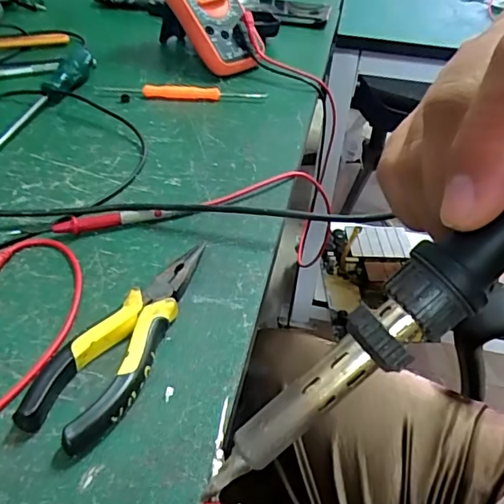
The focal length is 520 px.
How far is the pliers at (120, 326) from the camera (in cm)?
29.4
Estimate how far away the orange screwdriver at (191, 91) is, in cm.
53.9
